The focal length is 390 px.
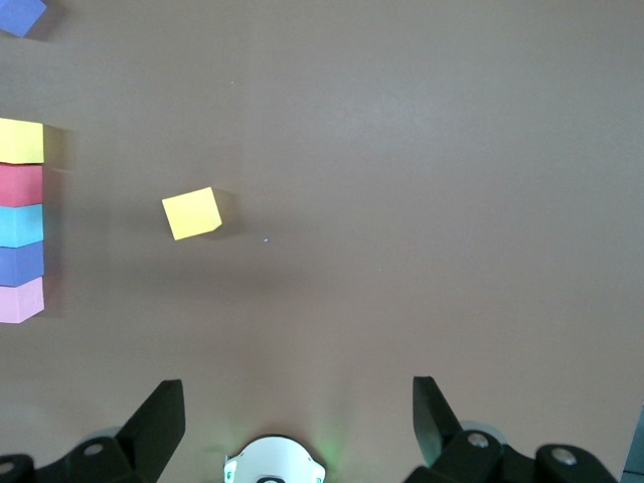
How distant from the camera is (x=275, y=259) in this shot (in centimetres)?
65.1

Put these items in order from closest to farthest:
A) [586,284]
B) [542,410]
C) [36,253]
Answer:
[36,253] → [586,284] → [542,410]

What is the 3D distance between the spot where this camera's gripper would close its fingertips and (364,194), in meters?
0.49

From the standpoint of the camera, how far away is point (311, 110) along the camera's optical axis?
0.60 metres

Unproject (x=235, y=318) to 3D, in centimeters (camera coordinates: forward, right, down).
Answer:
(67.3, -15.3, 13.1)

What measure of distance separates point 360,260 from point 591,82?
0.45m

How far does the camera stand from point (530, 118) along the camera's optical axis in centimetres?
60.7

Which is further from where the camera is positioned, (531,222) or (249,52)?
(531,222)

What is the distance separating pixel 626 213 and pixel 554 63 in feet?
0.91

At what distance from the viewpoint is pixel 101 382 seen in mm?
696

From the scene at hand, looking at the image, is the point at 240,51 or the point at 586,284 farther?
the point at 586,284

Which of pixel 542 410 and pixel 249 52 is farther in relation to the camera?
pixel 542 410

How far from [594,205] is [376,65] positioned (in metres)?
0.42

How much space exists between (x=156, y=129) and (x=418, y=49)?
1.371 ft

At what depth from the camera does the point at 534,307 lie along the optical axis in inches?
26.70

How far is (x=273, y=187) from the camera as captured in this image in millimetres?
624

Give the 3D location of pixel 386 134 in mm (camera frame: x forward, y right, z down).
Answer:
(609, 97, -170)

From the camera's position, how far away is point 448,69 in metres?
0.59

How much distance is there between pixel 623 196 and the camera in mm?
637

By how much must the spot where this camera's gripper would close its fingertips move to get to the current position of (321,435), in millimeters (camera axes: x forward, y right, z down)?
(564, 5, 301)

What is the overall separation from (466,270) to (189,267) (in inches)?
18.38

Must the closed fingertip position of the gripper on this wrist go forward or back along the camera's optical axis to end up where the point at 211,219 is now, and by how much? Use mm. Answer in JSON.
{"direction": "forward", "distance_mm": 425}

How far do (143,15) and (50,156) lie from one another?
261 millimetres

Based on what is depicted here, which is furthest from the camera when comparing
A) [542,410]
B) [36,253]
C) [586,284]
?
[542,410]

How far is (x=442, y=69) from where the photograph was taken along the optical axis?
589mm

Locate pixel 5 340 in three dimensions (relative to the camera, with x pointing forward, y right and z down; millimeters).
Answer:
(676, -559, 171)

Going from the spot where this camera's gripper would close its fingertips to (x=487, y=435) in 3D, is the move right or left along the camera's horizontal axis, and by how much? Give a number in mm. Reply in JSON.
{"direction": "right", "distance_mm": 56}
